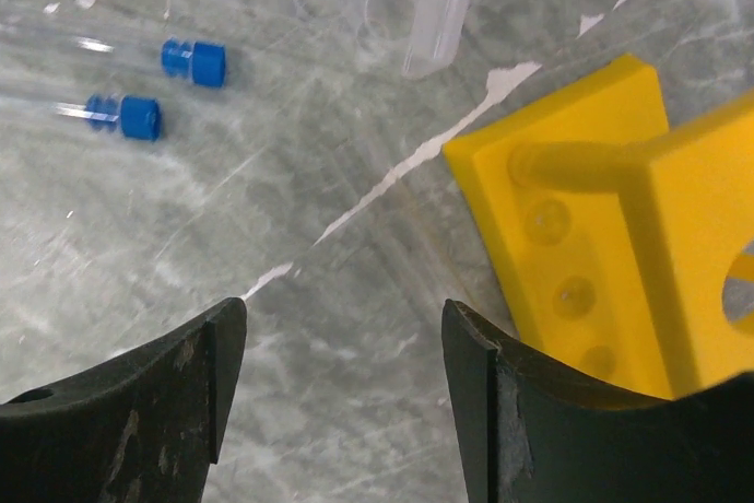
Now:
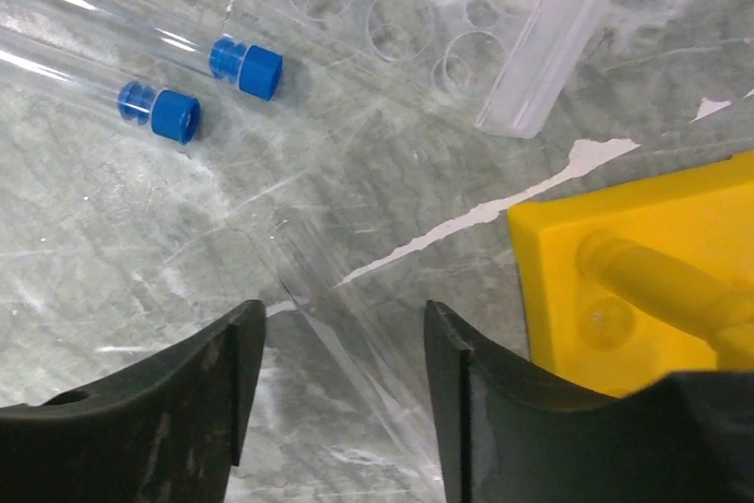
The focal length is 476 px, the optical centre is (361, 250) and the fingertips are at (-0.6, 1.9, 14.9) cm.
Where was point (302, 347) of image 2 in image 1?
[298, 308]
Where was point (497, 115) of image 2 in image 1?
[418, 52]
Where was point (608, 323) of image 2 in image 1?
[549, 222]
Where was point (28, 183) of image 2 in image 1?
[11, 211]
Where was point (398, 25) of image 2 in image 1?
[317, 1]
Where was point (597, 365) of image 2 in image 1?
[549, 260]
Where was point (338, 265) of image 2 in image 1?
[313, 224]
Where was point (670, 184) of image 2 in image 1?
[572, 91]
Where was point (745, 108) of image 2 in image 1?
[616, 18]
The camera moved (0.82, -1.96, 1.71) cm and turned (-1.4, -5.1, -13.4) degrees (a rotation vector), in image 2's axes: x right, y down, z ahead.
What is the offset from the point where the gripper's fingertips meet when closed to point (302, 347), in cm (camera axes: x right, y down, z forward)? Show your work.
Match in image 1: (298, 308)
Lens distortion: small
Corrected for the turn = (298, 308) rotated by (1.4, 5.1, 13.4) degrees = (330, 285)
Shift in y = 285 - 347 = -62 px
Pixels from centre = 285 - 250 = 35 px
Depth = (focal length * move down - pixels from centre * move ahead) / shift = (476 * (-1.96) - 35 * 1.71) / (-62) = (-932.96 - 59.85) / (-62) = -992.81 / (-62) = 16.0 cm
Right of the camera = (x - centre x) * depth / focal length = (302 - 361) * 16.0 / 476 = -2.0 cm
Down from the camera = (y - centre y) * depth / focal length = (347 - 250) * 16.0 / 476 = 3.3 cm
Offset = (right, down, depth) - fingertips = (-2.0, 3.3, 16.0) - (-0.6, 1.9, 14.9) = (-1.4, 1.4, 1.1) cm
If I closed now, would that point be between the fingertips? maybe
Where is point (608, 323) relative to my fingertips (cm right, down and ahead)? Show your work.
Match in image 1: (549, 222)
Lens distortion: small
Corrected for the turn = (549, 222) rotated by (1.4, 5.1, 13.4) degrees = (603, 260)
Shift in y = 260 - 323 = -63 px
Pixels from centre = 260 - 250 = 10 px
Depth = (focal length * move down - pixels from centre * move ahead) / shift = (476 * (-1.96) - 10 * 1.71) / (-63) = (-932.96 - 17.1) / (-63) = -950.06 / (-63) = 15.1 cm
Right of the camera = (x - centre x) * depth / focal length = (608 - 361) * 15.1 / 476 = 7.8 cm
Down from the camera = (y - centre y) * depth / focal length = (323 - 250) * 15.1 / 476 = 2.3 cm
Offset = (right, down, depth) - fingertips = (7.8, 2.3, 15.1) - (-0.6, 1.9, 14.9) = (8.4, 0.4, 0.2) cm
If I closed now, would that point be between the fingertips? no
